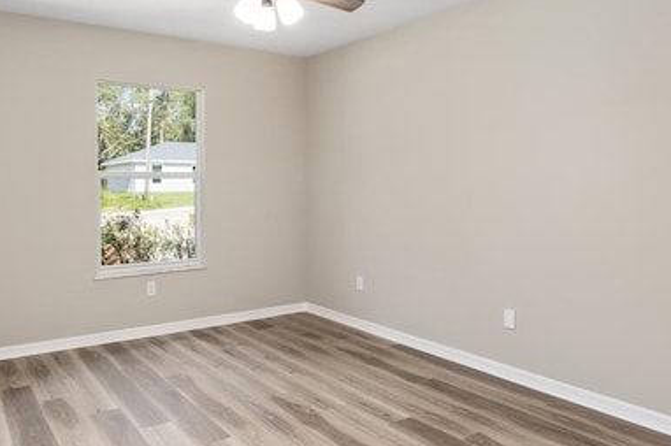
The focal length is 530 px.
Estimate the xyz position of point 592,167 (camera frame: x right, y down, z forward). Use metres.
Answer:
(1.47, -0.33, 3.29)

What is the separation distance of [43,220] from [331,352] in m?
2.46

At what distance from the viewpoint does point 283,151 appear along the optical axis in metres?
5.24

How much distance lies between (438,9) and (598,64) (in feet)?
4.09

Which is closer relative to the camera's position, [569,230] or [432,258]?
[569,230]

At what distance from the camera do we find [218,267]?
4.85 meters

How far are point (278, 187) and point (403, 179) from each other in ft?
4.51

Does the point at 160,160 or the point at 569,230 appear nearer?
the point at 569,230

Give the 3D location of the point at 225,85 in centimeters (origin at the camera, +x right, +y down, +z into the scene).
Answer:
(-104, -130, 478)

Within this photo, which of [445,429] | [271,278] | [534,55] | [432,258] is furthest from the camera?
[271,278]

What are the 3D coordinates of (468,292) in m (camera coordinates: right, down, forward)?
(0.92, 0.48, 3.98)

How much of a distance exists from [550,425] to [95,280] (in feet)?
10.8

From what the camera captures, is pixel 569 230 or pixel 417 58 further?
pixel 417 58

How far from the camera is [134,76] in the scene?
422 cm

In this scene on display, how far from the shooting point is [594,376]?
337 centimetres

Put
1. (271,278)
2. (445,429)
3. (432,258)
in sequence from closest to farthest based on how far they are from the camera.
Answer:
(445,429) → (432,258) → (271,278)

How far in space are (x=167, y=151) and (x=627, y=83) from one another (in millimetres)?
3419

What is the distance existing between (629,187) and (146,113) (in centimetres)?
356

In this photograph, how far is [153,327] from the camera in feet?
14.6

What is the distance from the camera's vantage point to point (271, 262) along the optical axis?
5221mm

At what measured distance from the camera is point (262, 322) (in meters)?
4.99

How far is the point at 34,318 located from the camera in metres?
3.82

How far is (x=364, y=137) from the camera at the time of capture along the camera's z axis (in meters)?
4.77
